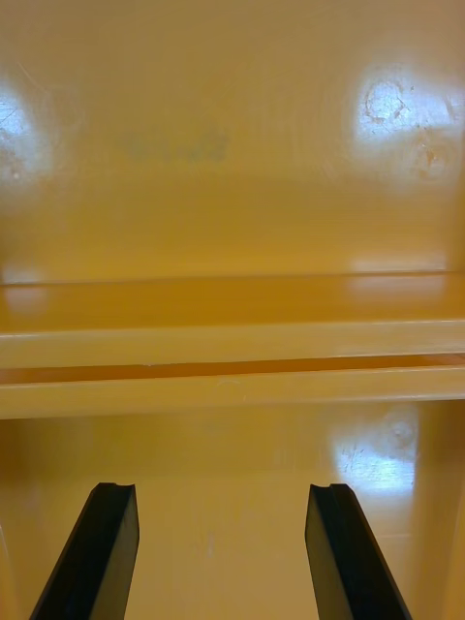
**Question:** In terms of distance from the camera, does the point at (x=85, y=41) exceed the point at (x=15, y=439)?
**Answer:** no

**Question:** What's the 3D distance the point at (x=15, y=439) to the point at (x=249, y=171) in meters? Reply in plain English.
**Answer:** The real-world distance between the point at (x=15, y=439) and the point at (x=249, y=171) is approximately 0.205 meters.

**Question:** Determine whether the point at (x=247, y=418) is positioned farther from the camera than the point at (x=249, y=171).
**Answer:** yes

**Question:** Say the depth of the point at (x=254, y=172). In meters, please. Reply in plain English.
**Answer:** The photo places the point at (x=254, y=172) at a depth of 0.189 meters.

